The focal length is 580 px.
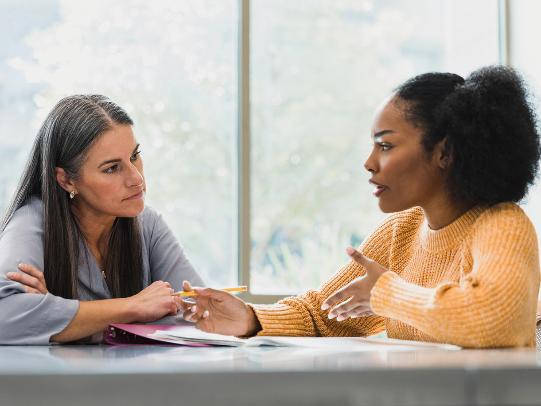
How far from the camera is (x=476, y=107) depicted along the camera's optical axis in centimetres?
112

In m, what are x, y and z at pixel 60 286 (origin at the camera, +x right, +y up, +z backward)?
(-0.53, -0.21, -1.44)

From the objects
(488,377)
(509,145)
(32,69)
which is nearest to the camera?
(488,377)

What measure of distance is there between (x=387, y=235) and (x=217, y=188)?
6.45 feet

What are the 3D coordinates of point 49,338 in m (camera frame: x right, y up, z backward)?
(-0.45, -0.28, -1.18)

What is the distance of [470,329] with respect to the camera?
92 cm

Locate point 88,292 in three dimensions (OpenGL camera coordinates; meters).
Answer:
(-0.48, -0.24, -1.52)

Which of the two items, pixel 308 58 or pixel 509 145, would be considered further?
pixel 308 58

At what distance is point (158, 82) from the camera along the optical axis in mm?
3241

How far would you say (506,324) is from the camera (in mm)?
923

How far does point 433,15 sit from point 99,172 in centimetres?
275

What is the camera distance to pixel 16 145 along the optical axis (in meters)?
3.08

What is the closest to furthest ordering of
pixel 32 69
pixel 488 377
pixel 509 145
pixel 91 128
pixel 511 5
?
pixel 488 377 → pixel 509 145 → pixel 91 128 → pixel 32 69 → pixel 511 5

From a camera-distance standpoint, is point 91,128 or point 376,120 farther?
point 91,128

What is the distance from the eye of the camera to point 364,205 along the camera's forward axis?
136 inches

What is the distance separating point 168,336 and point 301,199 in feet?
7.65

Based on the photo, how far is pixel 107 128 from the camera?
1584 millimetres

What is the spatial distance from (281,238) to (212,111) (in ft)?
2.73

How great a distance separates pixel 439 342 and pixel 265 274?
2.27 m

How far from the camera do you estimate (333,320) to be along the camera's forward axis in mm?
1399

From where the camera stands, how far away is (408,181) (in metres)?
1.21

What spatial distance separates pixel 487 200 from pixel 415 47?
266 cm
